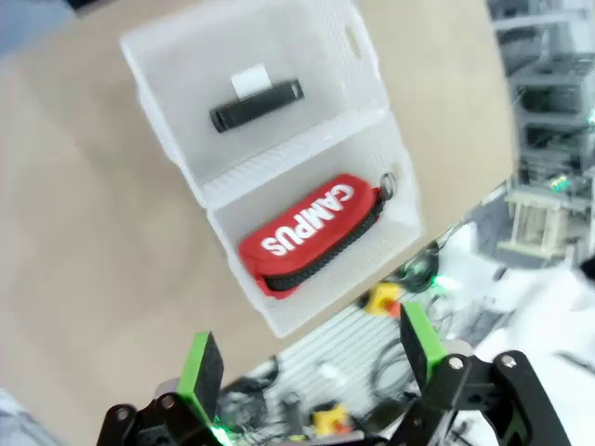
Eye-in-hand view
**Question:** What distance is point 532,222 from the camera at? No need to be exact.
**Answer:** 241 cm

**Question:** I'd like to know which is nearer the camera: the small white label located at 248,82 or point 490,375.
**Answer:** point 490,375

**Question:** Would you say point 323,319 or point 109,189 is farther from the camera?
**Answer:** point 323,319

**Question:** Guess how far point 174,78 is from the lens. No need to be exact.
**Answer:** 37 cm

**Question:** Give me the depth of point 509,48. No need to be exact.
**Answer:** 198 cm

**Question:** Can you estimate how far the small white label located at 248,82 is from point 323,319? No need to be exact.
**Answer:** 40 cm

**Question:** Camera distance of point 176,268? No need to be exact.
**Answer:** 44 cm

